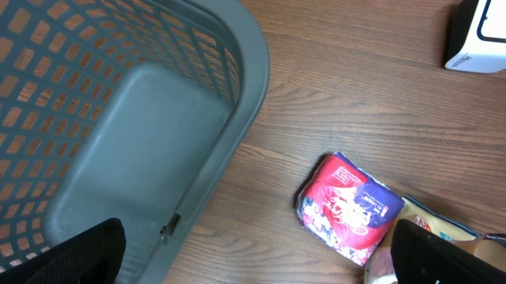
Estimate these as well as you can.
Right now, the grey basket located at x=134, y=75 is 0.442 m from the gripper tips.
